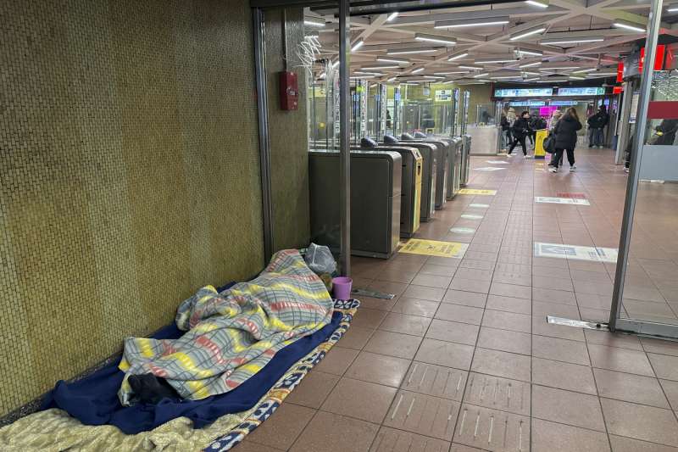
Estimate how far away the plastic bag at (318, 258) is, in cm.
365.8
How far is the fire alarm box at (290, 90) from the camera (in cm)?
377.7
